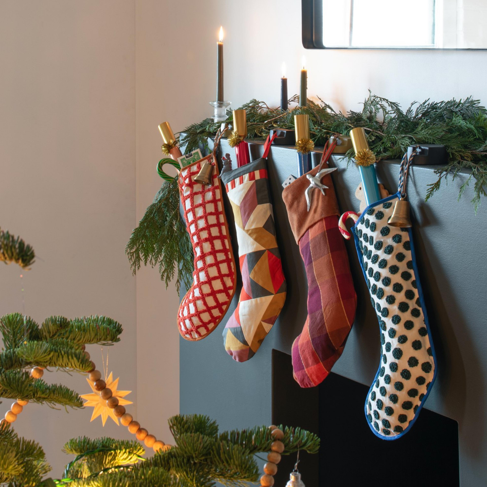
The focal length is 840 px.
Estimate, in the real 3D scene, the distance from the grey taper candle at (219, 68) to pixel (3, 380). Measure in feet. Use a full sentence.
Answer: Between the grey taper candle at (219, 68) and pixel (3, 380), the distance is 3.8ft.
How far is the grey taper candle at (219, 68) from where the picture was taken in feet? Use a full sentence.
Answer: The distance between the lens and the grey taper candle at (219, 68) is 7.4ft.
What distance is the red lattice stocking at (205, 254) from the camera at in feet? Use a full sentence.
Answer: The picture puts the red lattice stocking at (205, 254) at a depth of 7.3ft.
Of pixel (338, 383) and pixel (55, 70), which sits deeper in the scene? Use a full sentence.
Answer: Given pixel (338, 383) and pixel (55, 70), the farther one from the lens is pixel (55, 70).
